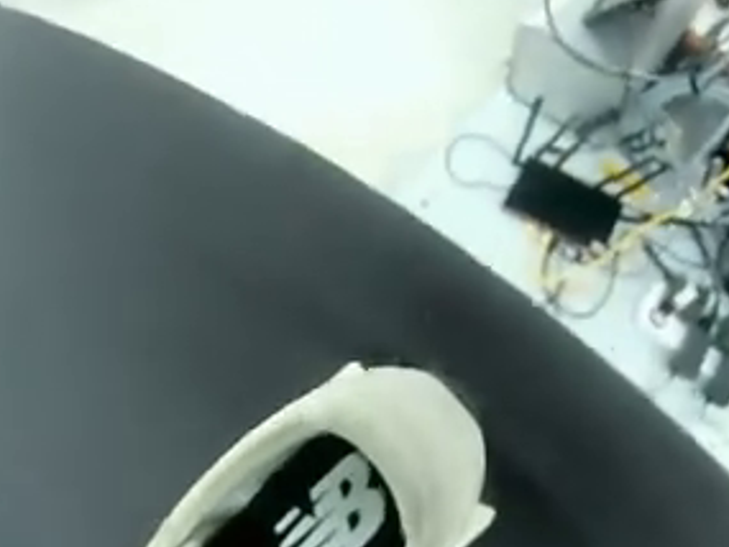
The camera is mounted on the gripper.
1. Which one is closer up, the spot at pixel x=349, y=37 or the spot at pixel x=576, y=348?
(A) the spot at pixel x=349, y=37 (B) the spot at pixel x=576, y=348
B
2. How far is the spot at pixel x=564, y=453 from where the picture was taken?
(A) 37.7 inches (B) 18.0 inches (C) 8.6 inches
C
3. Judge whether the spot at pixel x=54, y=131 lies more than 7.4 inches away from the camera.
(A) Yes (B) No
A
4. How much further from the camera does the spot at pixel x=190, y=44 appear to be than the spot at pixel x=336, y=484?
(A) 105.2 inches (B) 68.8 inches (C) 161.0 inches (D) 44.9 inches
D
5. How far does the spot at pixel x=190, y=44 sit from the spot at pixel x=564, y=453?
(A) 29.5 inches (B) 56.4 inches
B
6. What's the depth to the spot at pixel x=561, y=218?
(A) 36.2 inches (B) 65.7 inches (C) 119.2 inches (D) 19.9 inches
A
